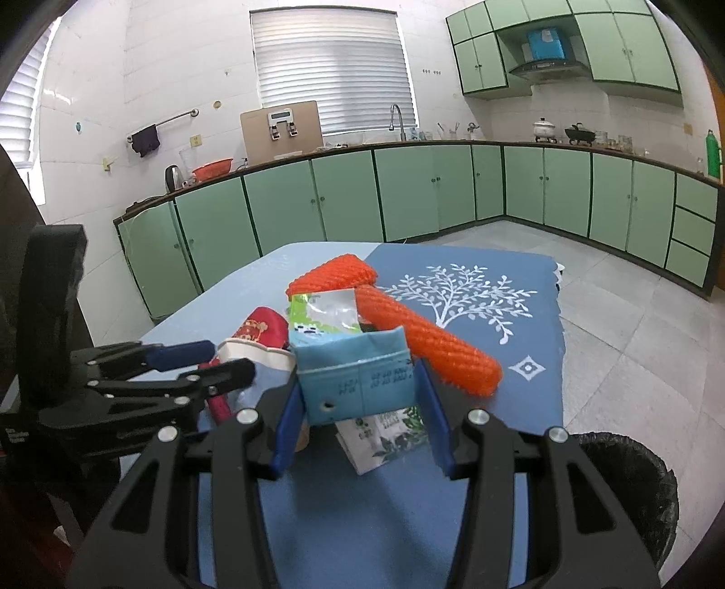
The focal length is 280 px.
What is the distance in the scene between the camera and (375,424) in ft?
0.539

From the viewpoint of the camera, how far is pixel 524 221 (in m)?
2.185

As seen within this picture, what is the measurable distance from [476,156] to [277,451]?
249.6 centimetres

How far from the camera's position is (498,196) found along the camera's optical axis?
2262mm

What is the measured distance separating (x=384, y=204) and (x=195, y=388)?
1.888 m

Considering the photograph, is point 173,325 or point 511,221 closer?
point 173,325

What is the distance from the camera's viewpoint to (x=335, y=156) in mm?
1594

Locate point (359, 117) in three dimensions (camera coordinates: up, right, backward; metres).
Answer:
(1.525, -0.045, -2.007)

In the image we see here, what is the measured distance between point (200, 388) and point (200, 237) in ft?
5.194

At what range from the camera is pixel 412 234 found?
6.655 feet

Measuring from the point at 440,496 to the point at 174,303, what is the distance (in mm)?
1816

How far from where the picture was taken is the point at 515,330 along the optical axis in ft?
0.829

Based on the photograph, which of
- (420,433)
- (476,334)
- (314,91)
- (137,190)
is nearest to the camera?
(420,433)

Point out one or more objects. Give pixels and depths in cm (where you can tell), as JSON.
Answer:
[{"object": "black-lined bin", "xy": [635, 489]}, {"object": "blue tablecloth", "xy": [489, 290], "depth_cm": 33.3}, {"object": "green-printed wrapper", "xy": [385, 430], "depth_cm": 16.3}, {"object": "crushed blue milk carton", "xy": [353, 367], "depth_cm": 10.7}]

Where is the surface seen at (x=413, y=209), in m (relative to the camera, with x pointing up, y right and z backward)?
(0.641, 0.361, -1.950)

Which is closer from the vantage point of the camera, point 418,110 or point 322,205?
point 322,205

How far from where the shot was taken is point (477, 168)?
2052 millimetres

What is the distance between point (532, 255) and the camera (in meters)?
0.407
